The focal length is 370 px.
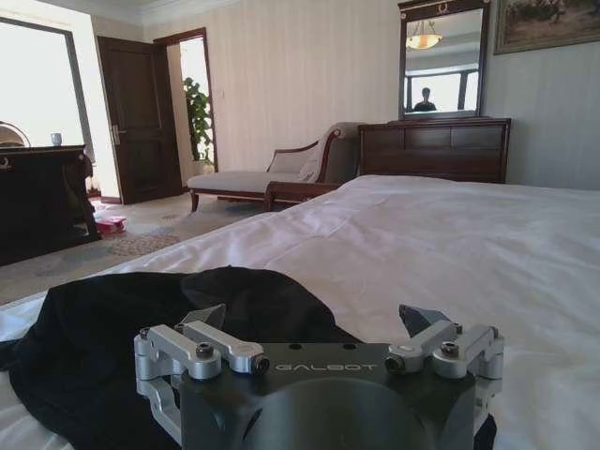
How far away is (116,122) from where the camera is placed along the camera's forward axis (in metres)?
4.41

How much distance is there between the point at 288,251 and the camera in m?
0.69

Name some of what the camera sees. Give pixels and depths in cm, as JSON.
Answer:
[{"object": "dark cloth", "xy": [113, 338], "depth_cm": 37.5}]

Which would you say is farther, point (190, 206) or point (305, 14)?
point (190, 206)

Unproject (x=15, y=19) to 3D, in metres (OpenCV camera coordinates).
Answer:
(-2.887, -2.145, 3.775)

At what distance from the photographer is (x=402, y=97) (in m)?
3.37

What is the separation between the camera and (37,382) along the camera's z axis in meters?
0.36

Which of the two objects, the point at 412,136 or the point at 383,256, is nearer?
the point at 383,256

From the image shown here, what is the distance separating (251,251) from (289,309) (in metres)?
0.35

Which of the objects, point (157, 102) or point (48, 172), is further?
point (157, 102)

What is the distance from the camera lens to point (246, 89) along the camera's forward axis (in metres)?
4.27

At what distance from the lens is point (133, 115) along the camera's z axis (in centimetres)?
457.5

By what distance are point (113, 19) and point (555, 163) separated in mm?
4984

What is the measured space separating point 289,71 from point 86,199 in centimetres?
237.8

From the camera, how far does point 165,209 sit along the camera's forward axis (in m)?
4.26

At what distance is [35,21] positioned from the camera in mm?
3933

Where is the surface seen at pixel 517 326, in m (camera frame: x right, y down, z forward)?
(0.276, 0.124, 0.454)

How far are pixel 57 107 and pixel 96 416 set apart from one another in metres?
4.99
